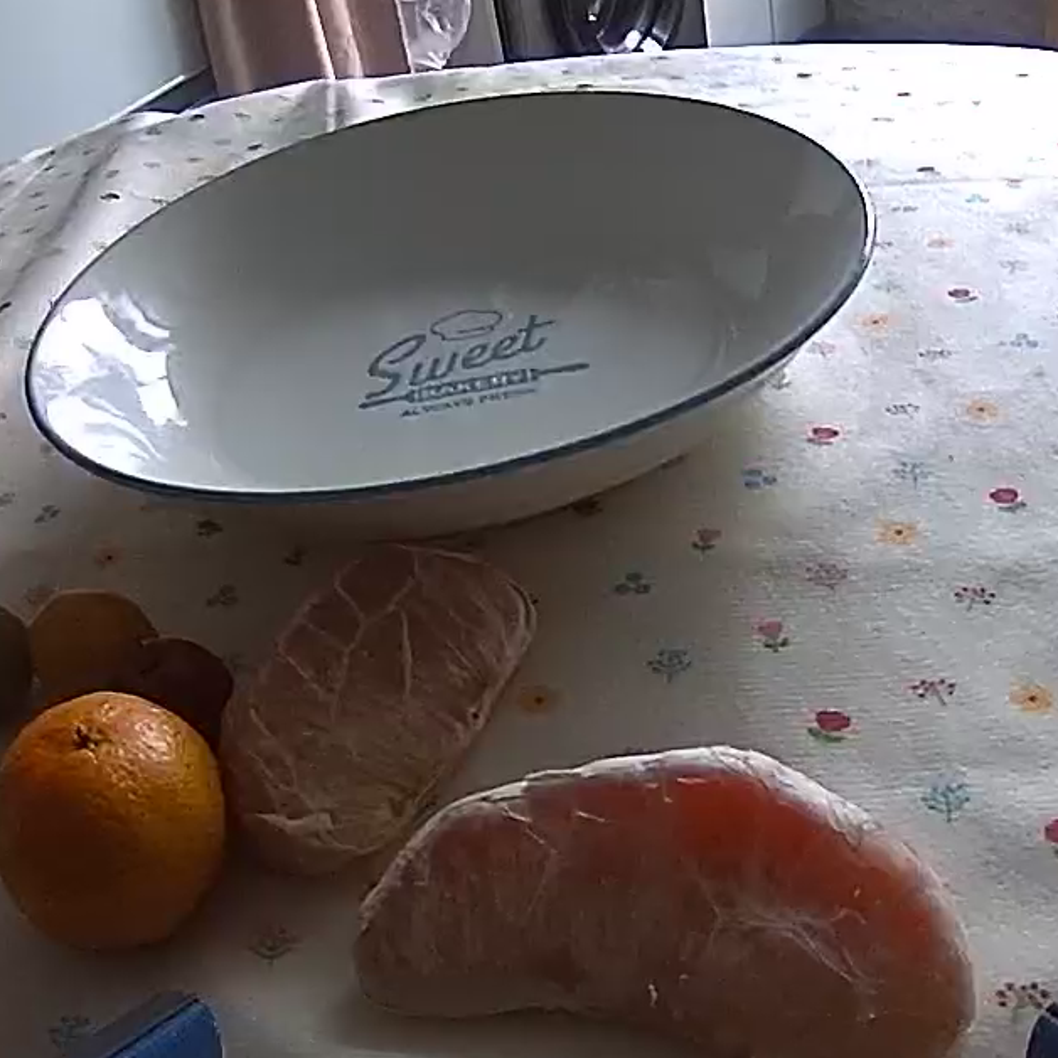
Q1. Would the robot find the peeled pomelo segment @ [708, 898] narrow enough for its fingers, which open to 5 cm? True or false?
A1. true

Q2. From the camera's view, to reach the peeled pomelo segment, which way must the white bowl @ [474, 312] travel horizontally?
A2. right

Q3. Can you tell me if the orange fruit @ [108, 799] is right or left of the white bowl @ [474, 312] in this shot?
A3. left

